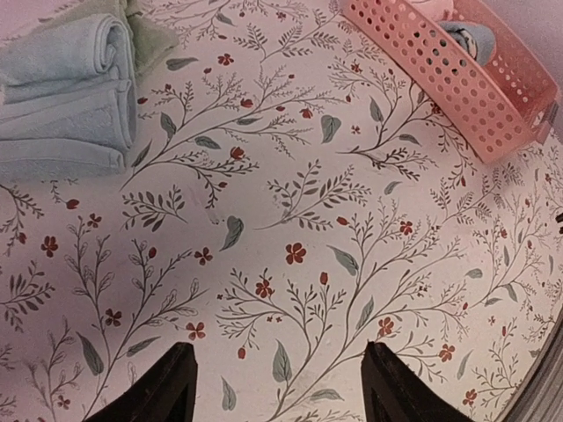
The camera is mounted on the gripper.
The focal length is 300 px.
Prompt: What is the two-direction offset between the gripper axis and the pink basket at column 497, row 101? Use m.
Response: 0.219 meters to the right; 0.082 meters up.

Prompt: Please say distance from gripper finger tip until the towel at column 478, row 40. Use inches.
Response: 15.8 inches.

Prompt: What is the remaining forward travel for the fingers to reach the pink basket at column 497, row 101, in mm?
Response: 196 millimeters.

